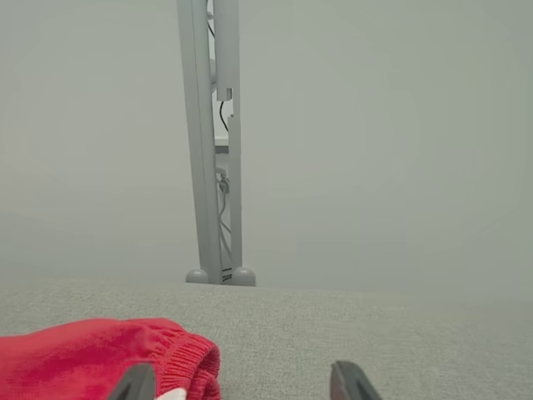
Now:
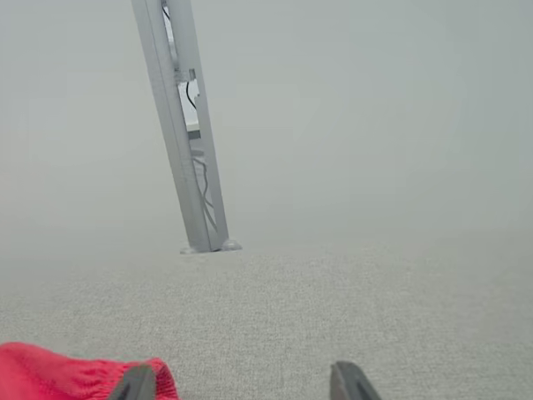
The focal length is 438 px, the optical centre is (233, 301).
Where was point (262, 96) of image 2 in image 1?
[298, 125]
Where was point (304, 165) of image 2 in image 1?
[331, 202]
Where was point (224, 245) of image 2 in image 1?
[237, 271]
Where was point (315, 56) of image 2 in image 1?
[359, 93]
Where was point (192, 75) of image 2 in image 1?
[229, 95]
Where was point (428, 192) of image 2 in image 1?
[454, 247]
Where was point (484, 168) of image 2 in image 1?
[515, 231]
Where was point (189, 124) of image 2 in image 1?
[218, 139]
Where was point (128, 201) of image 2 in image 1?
[141, 213]
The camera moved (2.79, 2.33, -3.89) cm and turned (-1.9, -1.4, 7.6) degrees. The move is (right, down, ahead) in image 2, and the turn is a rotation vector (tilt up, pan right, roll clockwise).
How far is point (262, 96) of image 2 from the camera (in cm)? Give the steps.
In image 1: (298, 125)
Lens distortion: small
Corrected for the turn = (298, 125) rotated by (1.9, 1.4, -7.6) degrees = (285, 99)
Disparity in x = 285 - 262 = 23 px
Pixels from centre = 285 - 233 = 52 px
Depth = (focal length * move right - pixels from centre * move ahead) / disparity = (438 * 2.79 - 52 * (-3.89)) / 23 = (1222.02 - (-202.28)) / 23 = 1424.3 / 23 = 61.9 cm
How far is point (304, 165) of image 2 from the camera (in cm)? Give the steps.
In image 1: (331, 202)
Lens distortion: small
Corrected for the turn = (331, 202) rotated by (1.9, 1.4, -7.6) degrees = (328, 173)
Disparity in x = 328 - 304 = 24 px
Pixels from centre = 328 - 233 = 95 px
Depth = (focal length * move right - pixels from centre * move ahead) / disparity = (438 * 2.79 - 95 * (-3.89)) / 24 = (1222.02 - (-369.55)) / 24 = 1591.57 / 24 = 66.3 cm
